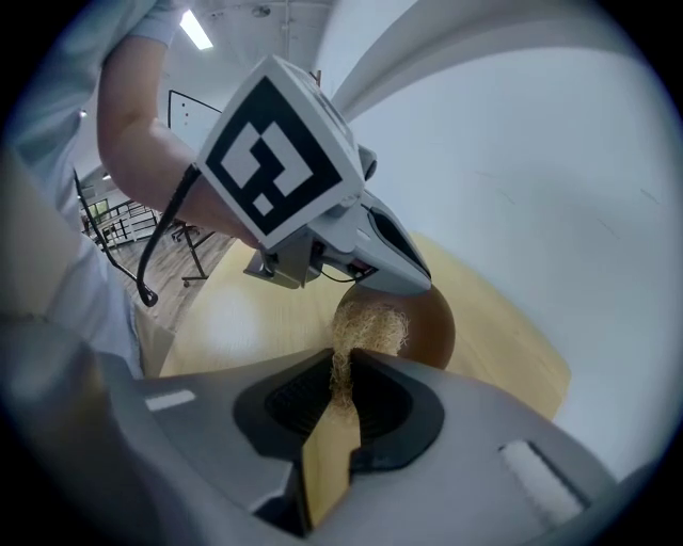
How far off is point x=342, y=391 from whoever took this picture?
8 centimetres
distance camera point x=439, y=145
37 centimetres
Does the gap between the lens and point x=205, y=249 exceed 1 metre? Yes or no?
yes
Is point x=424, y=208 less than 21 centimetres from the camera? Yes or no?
no
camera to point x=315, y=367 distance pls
7 centimetres
